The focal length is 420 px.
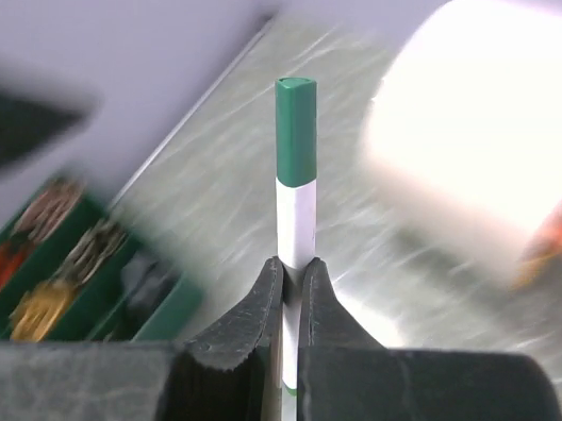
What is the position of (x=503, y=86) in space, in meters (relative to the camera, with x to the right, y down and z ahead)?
(0.167, -0.093, 0.302)

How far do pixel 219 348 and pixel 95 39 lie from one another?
2.158 feet

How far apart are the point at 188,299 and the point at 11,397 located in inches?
20.77

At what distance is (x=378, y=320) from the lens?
0.497 m

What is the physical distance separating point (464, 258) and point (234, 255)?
12.61 inches

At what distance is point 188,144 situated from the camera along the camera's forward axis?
71.8 cm

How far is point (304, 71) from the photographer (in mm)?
713

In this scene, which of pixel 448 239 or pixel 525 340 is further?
pixel 525 340

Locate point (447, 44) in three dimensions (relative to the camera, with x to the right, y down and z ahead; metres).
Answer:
(0.136, -0.136, 0.334)

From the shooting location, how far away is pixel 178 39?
719mm

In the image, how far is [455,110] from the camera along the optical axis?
31.5 cm

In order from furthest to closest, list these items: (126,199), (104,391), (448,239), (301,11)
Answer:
(301,11)
(126,199)
(448,239)
(104,391)

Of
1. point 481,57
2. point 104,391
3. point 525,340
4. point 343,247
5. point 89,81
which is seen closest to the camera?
point 104,391

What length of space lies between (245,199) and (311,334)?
0.555m

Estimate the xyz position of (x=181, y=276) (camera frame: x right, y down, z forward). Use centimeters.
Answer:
(-12.0, 8.1, 51.6)

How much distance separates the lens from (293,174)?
0.119 metres

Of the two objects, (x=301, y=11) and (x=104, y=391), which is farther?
(x=301, y=11)

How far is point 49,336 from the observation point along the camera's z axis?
21.81 inches

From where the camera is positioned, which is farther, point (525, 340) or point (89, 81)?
point (89, 81)

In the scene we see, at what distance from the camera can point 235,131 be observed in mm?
699

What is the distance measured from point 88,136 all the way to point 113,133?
0.131 feet

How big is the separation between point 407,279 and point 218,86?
476 millimetres

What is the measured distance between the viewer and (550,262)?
465 millimetres
